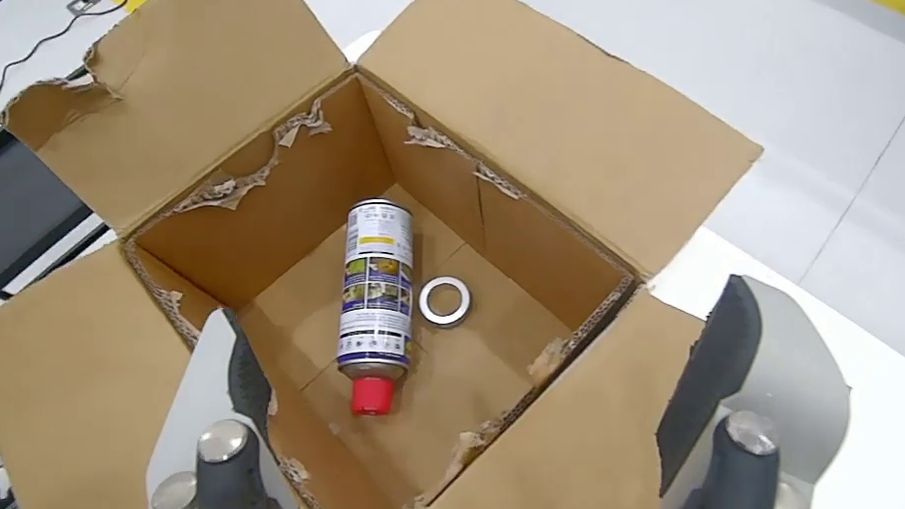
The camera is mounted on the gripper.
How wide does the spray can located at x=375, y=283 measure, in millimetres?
Just about 62 mm.
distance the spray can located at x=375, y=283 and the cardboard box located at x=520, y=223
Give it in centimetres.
Close to 13.8 cm.
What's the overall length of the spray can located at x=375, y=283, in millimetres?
190 mm, roughly.
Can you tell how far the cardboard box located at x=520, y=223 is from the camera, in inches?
Looks like 15.1 in.
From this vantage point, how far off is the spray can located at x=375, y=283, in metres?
The depth is 0.420 m.
